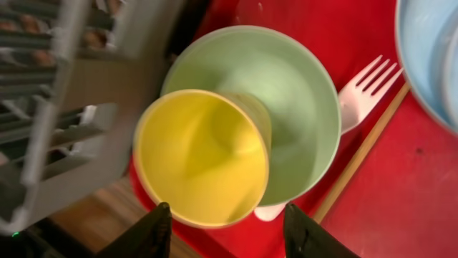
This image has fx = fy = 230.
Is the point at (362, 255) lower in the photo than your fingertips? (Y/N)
Y.

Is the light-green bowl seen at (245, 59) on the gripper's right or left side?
I'm going with right.

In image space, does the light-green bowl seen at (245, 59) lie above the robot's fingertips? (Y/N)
Y.

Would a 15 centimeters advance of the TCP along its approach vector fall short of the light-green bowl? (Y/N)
N.

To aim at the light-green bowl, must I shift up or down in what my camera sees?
Move the hand up.

